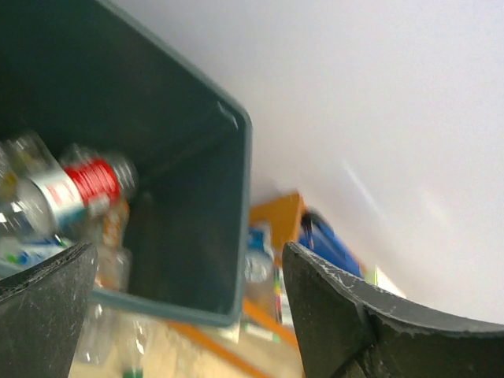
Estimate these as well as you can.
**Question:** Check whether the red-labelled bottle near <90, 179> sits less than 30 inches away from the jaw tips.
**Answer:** Yes.

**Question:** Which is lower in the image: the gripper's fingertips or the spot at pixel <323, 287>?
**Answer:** The spot at pixel <323, 287>.

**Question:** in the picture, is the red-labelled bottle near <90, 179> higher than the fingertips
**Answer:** Yes.

